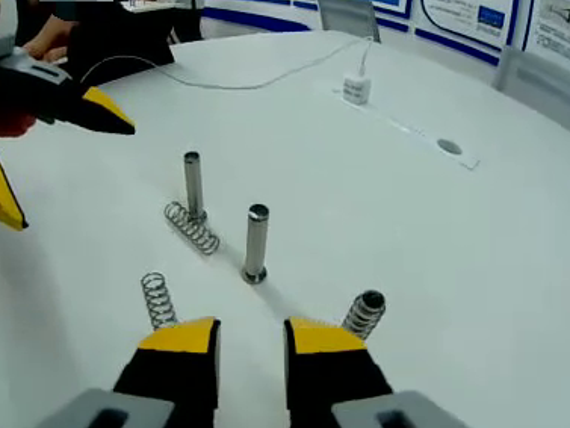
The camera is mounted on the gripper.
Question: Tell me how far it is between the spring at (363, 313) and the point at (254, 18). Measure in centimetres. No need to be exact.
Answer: 356cm

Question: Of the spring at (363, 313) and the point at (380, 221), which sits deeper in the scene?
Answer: the point at (380, 221)

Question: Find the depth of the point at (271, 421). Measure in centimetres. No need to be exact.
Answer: 14cm

